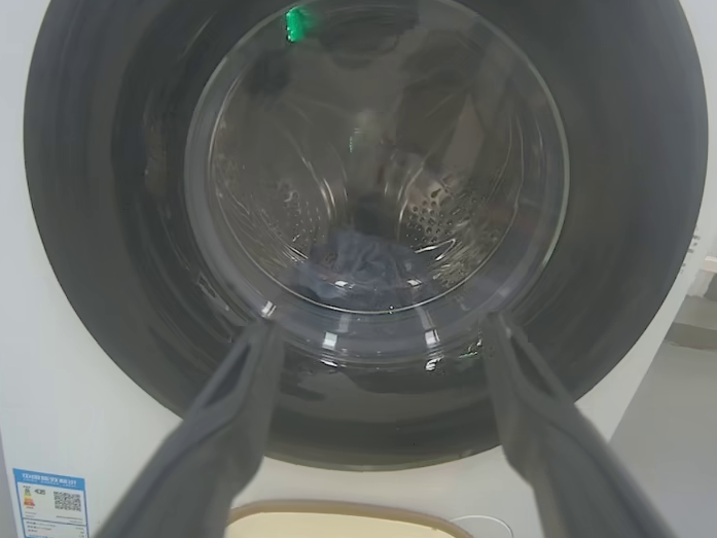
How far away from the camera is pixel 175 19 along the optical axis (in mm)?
303

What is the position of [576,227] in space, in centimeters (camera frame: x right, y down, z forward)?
(16.9, -3.2, 37.6)

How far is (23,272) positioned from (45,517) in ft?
0.934

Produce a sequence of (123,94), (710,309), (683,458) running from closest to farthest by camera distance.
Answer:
(123,94) → (683,458) → (710,309)

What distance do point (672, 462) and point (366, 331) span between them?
2.467ft

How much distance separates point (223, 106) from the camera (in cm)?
36.1

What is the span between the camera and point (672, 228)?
14.02 inches

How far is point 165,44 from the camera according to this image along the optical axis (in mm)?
312

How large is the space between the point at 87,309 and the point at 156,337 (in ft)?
0.171

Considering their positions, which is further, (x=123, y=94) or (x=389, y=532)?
(x=389, y=532)

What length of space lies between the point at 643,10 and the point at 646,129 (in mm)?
79

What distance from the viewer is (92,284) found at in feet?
1.210

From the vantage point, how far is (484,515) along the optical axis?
538 mm

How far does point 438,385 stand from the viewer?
42.8cm

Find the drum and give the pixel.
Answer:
(449, 220)

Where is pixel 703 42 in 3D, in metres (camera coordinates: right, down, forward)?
(0.248, -0.163, 0.329)

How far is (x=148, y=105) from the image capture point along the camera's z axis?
1.097 feet

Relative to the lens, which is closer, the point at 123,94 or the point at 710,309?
the point at 123,94
